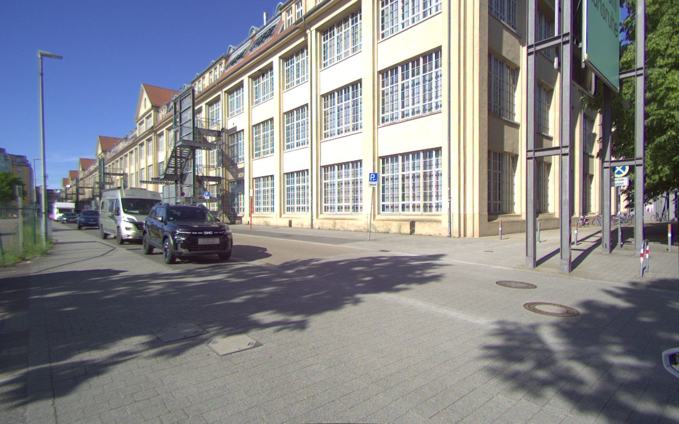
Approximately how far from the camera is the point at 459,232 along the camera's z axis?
1802 centimetres

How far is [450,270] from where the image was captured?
27.8 ft

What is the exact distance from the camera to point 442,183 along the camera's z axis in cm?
1840

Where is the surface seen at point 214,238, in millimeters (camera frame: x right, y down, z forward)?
(-3631, 661, 9944)

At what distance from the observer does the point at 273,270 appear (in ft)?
28.5

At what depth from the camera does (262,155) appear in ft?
112

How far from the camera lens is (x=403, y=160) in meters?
21.1

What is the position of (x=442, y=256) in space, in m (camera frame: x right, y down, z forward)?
(3.30, 1.31, 11.36)

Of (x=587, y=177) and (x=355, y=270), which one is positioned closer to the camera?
(x=355, y=270)

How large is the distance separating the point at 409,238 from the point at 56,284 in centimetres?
1296

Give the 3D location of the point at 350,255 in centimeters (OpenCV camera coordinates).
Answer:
(28, 122, 1075)

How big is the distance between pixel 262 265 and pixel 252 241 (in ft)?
20.3

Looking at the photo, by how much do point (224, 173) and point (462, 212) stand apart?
3047 centimetres

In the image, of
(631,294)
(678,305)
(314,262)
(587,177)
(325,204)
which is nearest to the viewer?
(678,305)

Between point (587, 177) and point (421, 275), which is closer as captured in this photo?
point (421, 275)

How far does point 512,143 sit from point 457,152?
6082 mm

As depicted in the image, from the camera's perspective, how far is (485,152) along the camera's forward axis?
19.7m

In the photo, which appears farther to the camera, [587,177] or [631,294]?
[587,177]

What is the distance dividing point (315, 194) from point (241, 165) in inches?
566

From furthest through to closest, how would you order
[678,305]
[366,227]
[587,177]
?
[587,177] > [366,227] > [678,305]

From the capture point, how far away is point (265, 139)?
112 feet

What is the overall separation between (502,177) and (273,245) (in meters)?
14.7

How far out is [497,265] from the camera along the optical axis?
9888mm
